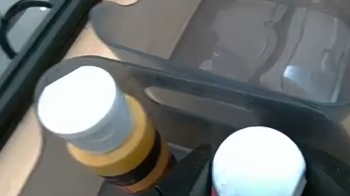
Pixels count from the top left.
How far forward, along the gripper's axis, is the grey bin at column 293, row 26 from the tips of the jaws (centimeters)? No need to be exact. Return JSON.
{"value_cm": 15}

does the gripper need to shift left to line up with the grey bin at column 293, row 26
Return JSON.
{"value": false}

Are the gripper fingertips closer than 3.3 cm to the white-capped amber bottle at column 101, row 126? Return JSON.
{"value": false}

